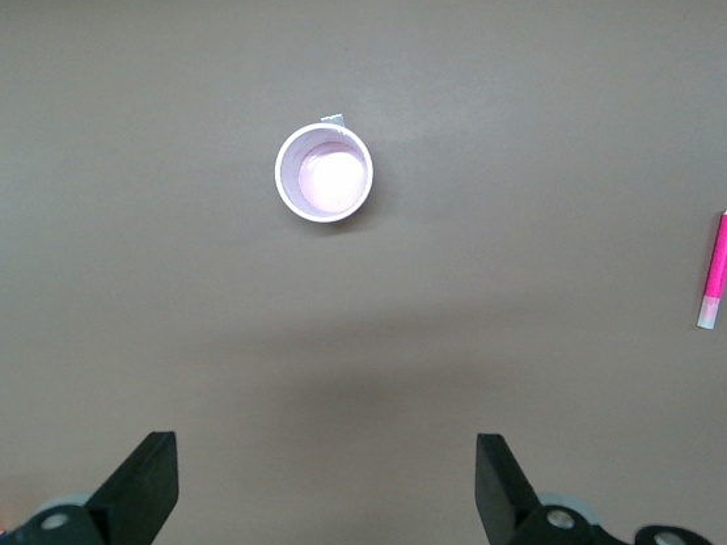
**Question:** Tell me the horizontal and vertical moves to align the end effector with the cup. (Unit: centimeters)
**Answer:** 3.1 left / 12.2 up

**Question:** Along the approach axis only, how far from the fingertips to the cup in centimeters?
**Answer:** 39.5

